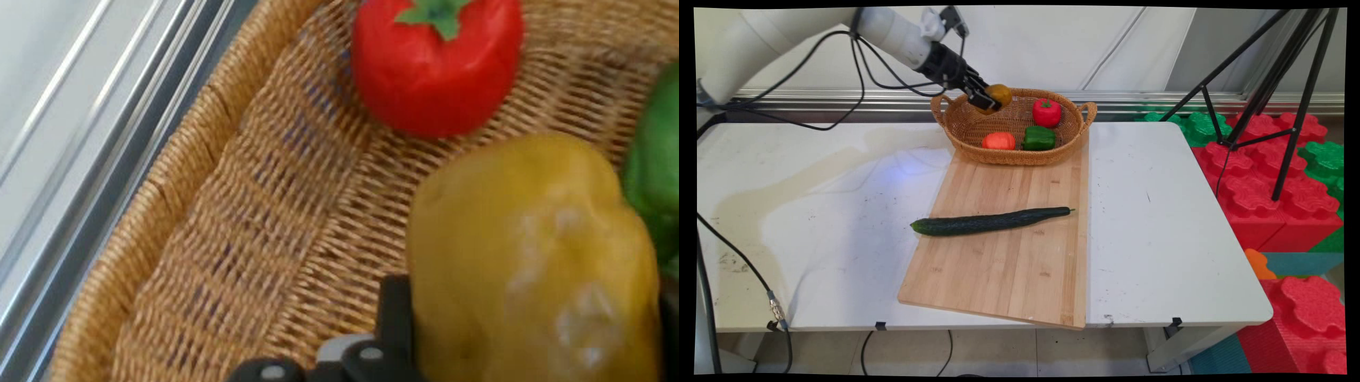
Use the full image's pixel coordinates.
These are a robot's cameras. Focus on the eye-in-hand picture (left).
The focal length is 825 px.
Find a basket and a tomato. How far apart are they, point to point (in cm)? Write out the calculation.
Basket: at (195, 255), depth ≈ 32.0 cm
Tomato: at (436, 39), depth ≈ 31.6 cm
Difference across the image ≈ 12.5 cm
Depth difference = 32.0 - 31.6 = 0.4 cm
Straight-line distance = √(difference across the image² + depth difference²) = √(12.5² + 0.4²) = 12.5 cm
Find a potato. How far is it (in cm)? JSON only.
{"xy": [537, 282], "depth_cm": 14.9}
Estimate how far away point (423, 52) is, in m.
0.315
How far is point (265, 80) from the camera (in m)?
0.334
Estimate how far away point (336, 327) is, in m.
0.335
